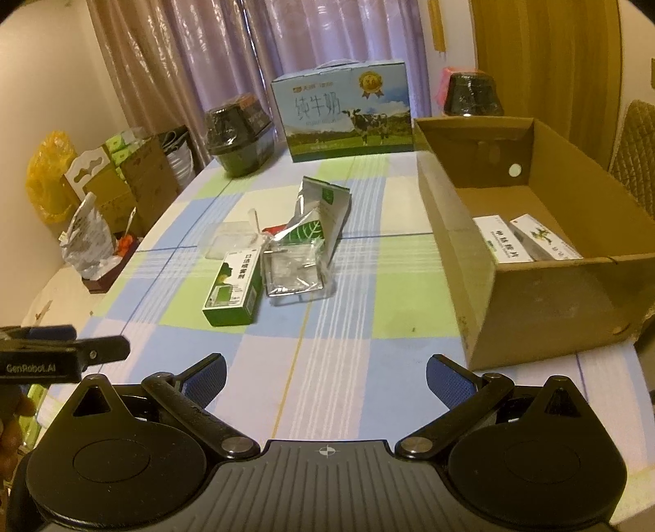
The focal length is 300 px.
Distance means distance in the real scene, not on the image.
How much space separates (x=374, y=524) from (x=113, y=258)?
4.234 feet

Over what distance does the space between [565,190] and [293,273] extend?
0.401 meters

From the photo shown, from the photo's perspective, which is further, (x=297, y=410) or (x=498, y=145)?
(x=498, y=145)

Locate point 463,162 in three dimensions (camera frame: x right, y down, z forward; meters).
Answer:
(0.220, -0.193, 0.432)

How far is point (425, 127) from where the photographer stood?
1.312 ft

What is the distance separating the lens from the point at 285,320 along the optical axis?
1.146ft

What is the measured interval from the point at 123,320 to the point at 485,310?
48.4 centimetres

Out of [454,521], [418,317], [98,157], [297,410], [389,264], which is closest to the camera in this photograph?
[454,521]

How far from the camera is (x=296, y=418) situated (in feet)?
0.853

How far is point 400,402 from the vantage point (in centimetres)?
25.2

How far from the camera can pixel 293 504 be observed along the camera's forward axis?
0.041 m

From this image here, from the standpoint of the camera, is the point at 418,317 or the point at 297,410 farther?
the point at 418,317

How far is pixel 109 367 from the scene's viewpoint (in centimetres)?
34.2

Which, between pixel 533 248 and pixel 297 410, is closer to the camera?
pixel 297 410

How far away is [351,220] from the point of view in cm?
46.4

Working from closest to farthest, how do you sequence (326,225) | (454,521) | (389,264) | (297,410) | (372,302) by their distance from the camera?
(454,521)
(297,410)
(372,302)
(389,264)
(326,225)

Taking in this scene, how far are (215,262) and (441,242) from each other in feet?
1.097

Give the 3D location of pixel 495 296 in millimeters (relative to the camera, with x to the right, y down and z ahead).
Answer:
(113, 9, 183)

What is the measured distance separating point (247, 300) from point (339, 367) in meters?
0.134

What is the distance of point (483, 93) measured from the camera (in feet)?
1.434

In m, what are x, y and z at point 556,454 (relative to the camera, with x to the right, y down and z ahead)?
(0.049, 0.036, 0.043)

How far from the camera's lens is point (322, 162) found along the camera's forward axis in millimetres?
639

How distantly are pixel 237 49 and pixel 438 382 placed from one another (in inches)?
67.20
